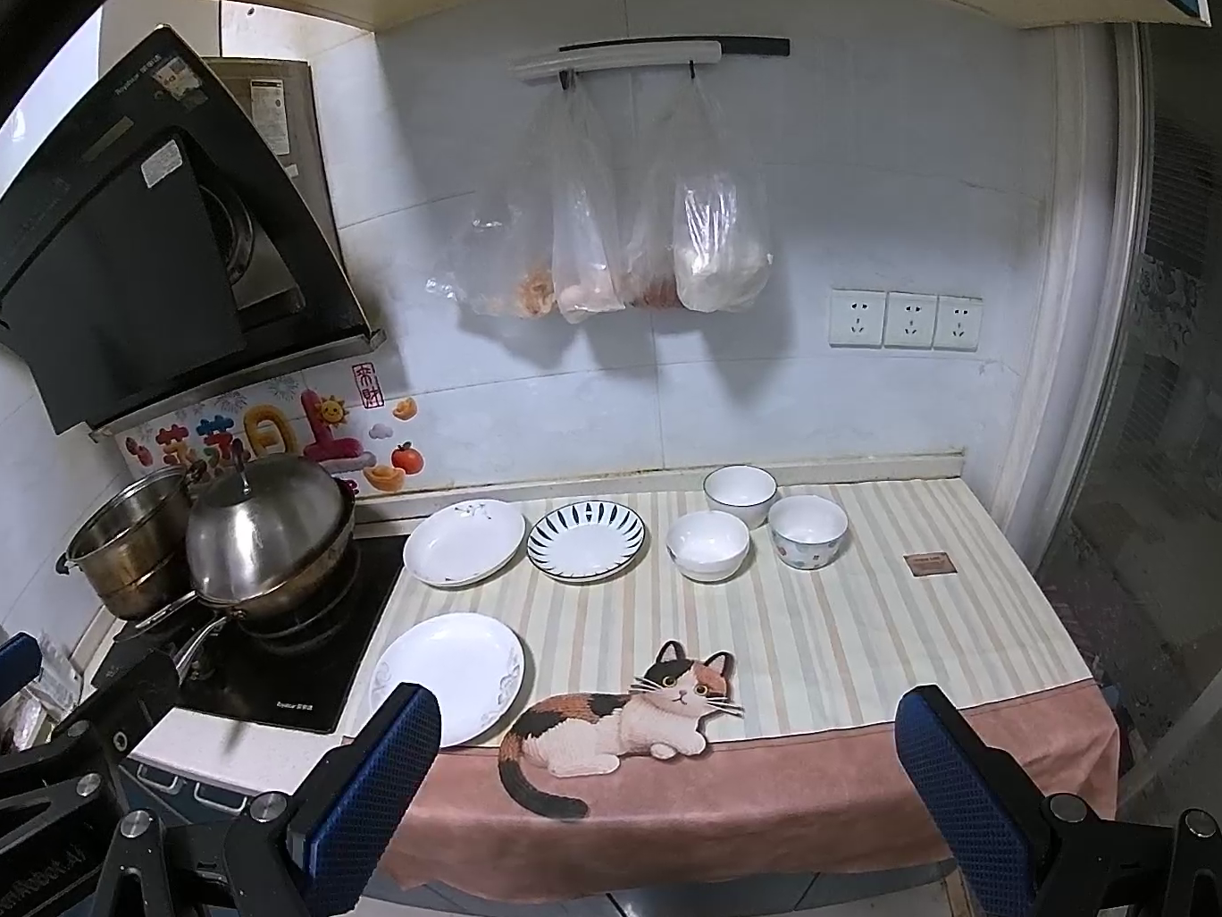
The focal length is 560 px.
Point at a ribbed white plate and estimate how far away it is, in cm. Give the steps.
Pixel: (582, 542)
Edges: (530, 558), (643, 523)
Apparent size = √((643 − 530)² + (558 − 523)²) = 118 px
Real size ≈ 18.2 cm
Distance from the camera = focal length × real size / apparent size = 560 × 18.2 / 118 = 86.4 cm
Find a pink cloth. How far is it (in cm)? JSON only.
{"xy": [831, 800], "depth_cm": 50.2}
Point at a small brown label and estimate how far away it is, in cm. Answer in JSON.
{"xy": [925, 562], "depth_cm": 76.4}
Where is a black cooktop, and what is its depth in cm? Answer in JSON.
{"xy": [246, 683], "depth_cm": 62.7}
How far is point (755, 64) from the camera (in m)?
0.508
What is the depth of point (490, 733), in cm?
58.8
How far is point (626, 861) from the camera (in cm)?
53.7
